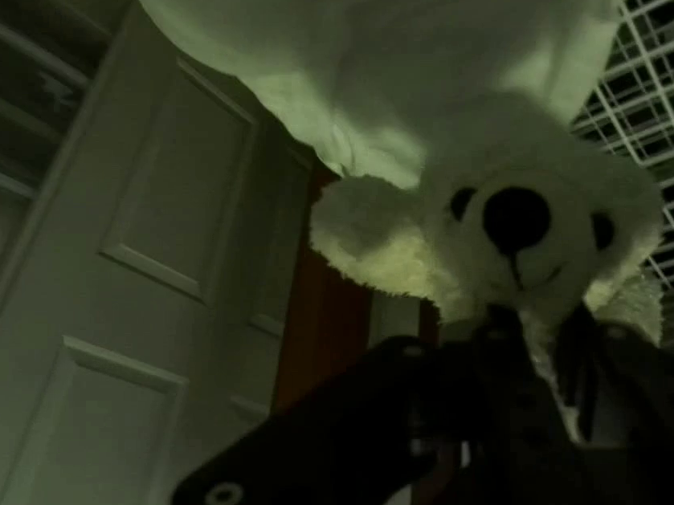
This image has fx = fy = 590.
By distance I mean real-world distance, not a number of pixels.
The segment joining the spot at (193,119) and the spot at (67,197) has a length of 0.42 m.
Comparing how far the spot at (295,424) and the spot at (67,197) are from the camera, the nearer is the spot at (295,424).
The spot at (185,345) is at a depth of 1.42 m.
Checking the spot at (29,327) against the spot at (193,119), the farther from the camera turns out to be the spot at (193,119).
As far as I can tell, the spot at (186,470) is 1.34 m from the camera.
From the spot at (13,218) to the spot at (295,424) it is 1.57 m.
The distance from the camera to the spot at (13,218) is 1.48 m.
